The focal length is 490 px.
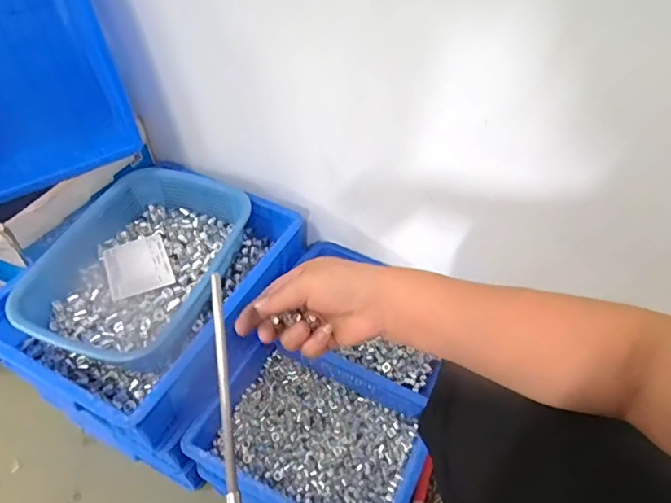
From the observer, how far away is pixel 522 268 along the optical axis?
2.622ft

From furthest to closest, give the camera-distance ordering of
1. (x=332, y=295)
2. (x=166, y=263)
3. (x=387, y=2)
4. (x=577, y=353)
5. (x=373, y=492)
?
(x=166, y=263) → (x=373, y=492) → (x=387, y=2) → (x=332, y=295) → (x=577, y=353)

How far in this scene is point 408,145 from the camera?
0.723 metres

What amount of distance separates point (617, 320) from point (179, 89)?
27.23 inches

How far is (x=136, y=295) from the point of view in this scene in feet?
2.354

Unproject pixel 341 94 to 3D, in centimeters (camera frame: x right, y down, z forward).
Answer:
(0.9, -22.1, 68.8)

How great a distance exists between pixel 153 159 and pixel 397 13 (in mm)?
546

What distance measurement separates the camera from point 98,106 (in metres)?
0.779

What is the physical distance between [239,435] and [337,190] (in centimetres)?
40.8

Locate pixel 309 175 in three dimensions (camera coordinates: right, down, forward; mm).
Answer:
(-42, -124, 796)

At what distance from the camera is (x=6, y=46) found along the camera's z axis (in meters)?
0.707

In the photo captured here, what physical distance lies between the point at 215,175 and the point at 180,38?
0.243 m

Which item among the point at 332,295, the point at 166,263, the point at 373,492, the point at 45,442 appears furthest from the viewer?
the point at 45,442

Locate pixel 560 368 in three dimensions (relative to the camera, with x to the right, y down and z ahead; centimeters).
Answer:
(17.0, 8.8, 36.5)

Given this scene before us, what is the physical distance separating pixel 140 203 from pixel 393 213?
1.454 feet

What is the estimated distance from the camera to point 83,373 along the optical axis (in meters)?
0.699

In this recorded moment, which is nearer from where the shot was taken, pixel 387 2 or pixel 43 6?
pixel 387 2

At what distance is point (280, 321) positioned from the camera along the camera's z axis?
1.493ft

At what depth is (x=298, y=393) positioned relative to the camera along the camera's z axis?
2.588 ft

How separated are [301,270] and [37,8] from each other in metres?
0.603

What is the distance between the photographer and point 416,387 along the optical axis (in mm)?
772

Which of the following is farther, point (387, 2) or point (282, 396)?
point (282, 396)

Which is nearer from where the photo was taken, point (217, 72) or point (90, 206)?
point (217, 72)
